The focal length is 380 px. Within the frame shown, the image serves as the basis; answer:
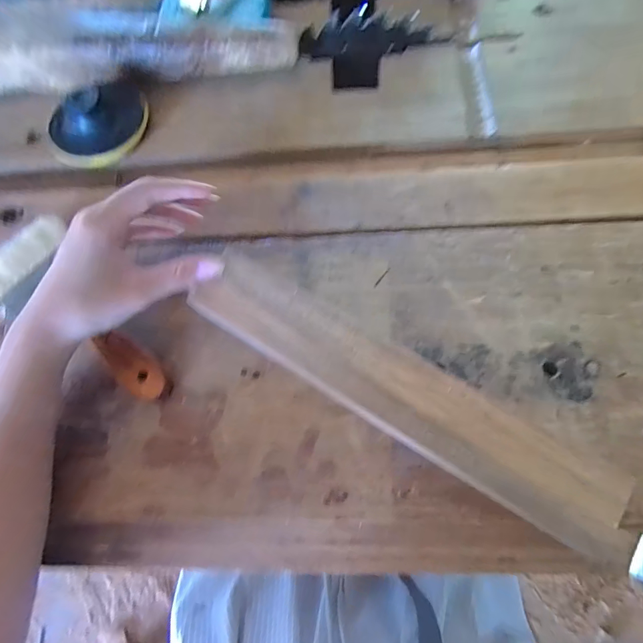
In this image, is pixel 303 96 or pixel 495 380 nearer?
pixel 495 380

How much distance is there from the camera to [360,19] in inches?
13.46

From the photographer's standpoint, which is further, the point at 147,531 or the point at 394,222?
the point at 394,222

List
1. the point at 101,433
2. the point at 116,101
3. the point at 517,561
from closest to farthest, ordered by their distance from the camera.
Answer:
the point at 517,561
the point at 101,433
the point at 116,101

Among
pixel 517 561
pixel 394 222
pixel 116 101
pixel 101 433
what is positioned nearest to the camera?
pixel 517 561

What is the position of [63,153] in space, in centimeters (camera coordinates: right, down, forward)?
(-23.1, -15.1, 34.2)

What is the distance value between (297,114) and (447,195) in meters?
0.16

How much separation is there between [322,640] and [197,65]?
523mm

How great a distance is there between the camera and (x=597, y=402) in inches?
9.83

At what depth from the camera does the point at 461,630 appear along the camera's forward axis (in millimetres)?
355

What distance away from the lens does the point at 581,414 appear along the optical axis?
0.25 m

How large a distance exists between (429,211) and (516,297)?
9.4 cm

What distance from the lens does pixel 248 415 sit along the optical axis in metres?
0.27

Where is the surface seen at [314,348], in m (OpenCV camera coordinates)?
(-0.005, 0.017, 0.242)

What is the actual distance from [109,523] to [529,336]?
1.013 ft

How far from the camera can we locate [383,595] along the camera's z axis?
0.37m

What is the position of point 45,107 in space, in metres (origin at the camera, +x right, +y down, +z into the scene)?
(-0.266, -0.206, 0.367)

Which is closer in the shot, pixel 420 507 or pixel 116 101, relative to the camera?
pixel 420 507

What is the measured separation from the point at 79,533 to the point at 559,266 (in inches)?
14.90

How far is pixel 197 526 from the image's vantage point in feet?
0.82

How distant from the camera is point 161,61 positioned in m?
0.34

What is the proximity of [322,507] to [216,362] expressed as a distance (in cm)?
12.3

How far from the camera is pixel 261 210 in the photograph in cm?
31.7
